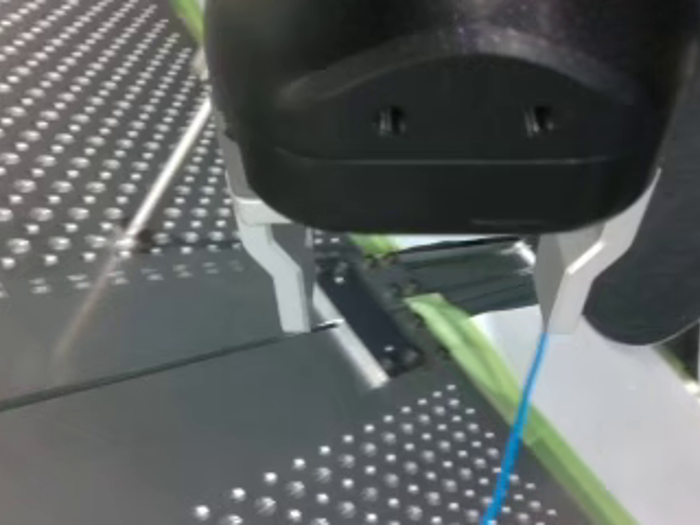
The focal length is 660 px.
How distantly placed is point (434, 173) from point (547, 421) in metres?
0.449

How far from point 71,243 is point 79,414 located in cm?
10.0

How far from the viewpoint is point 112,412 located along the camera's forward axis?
0.911ft

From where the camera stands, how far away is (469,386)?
46.1cm

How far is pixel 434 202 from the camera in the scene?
91mm

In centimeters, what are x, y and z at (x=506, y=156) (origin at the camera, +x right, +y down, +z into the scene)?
(2.0, -1.3, 8.4)

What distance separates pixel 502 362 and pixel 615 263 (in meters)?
0.292

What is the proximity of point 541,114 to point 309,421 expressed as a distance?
0.284 meters

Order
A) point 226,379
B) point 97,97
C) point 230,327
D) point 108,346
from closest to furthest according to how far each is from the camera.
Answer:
point 108,346 → point 226,379 → point 230,327 → point 97,97

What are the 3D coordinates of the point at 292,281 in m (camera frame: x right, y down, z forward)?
(-0.014, 0.005, 0.162)

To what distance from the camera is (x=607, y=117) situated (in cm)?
7.8

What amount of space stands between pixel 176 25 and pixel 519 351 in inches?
16.14

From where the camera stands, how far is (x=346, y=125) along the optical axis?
0.080 m

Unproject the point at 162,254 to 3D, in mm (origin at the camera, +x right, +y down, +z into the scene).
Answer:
(-102, -4, 369)

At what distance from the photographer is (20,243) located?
31.7 centimetres

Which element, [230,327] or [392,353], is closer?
[230,327]

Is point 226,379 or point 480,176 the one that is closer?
point 480,176

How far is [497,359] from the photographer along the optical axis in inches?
19.90

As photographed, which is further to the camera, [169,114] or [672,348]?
[672,348]

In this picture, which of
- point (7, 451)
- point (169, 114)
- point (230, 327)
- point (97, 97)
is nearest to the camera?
point (7, 451)

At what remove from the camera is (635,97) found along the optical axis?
0.077m

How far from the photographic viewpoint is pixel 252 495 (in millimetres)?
288

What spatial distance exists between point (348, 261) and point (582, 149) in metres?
0.401
